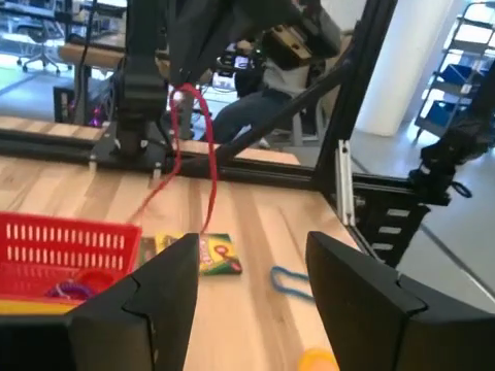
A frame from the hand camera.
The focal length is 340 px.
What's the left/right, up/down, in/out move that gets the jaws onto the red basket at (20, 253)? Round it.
Left: 22 centimeters / down: 12 centimeters / forward: 20 centimeters
